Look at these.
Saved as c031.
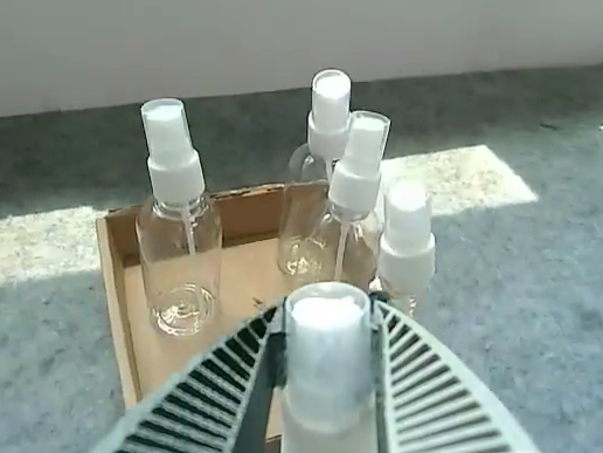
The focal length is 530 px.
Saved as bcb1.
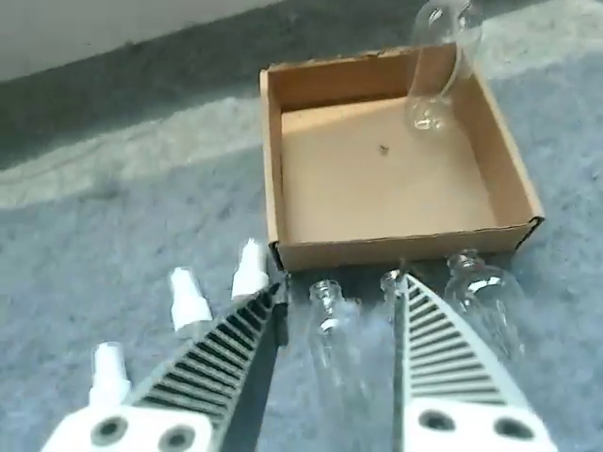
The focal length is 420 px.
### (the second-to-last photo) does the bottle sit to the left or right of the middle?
Left

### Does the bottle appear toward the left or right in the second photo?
Right

